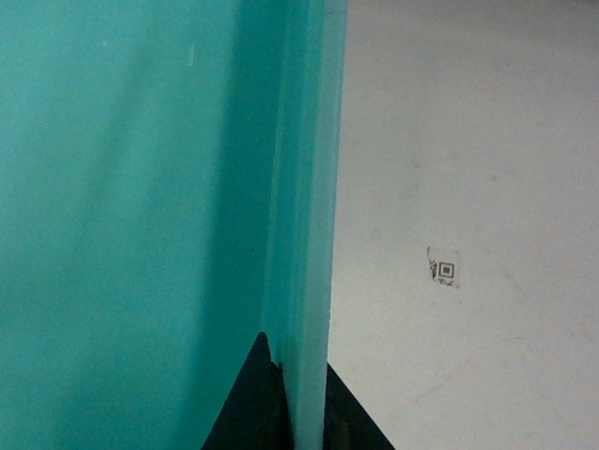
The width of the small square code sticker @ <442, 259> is 0.6 inches.
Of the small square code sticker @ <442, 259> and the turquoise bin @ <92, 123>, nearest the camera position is the turquoise bin.
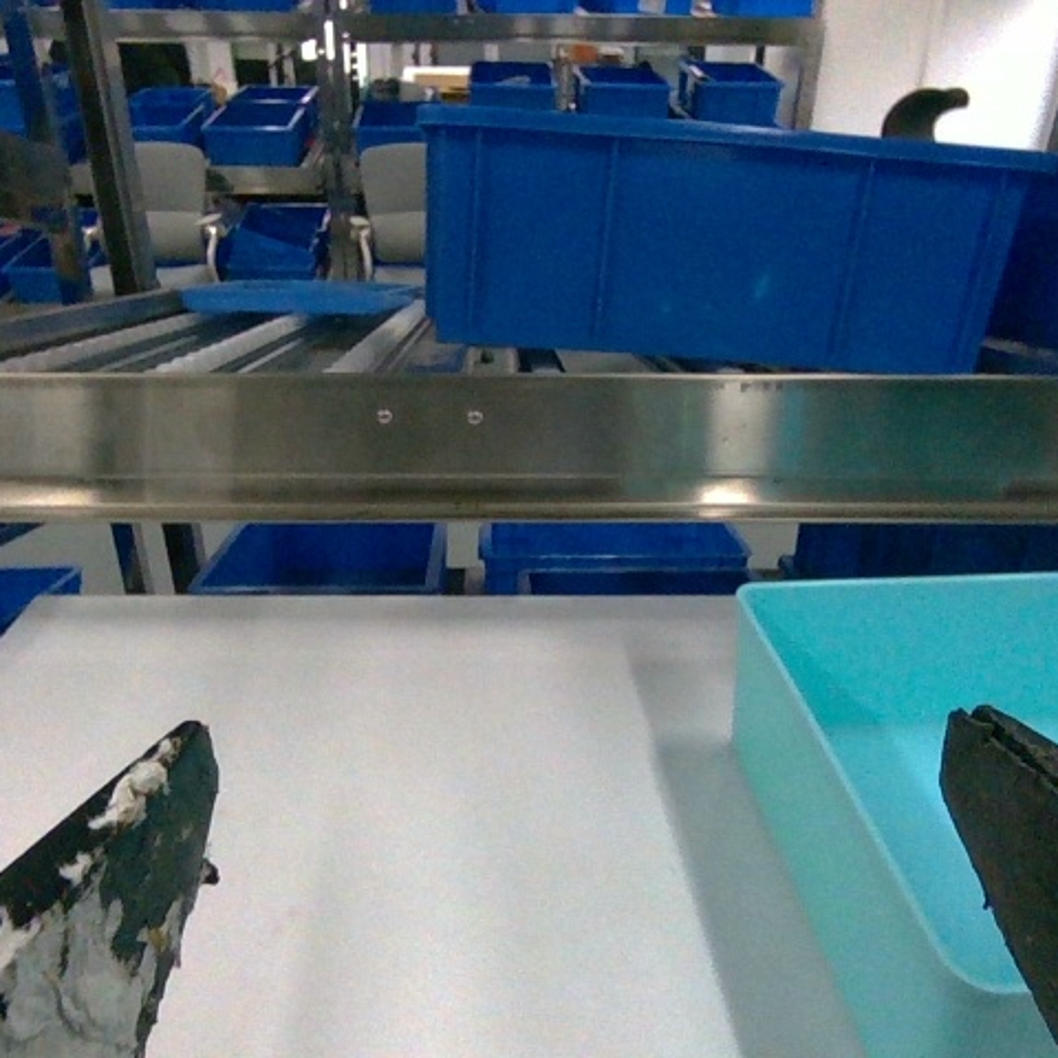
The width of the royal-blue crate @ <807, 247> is 6.7 inches.
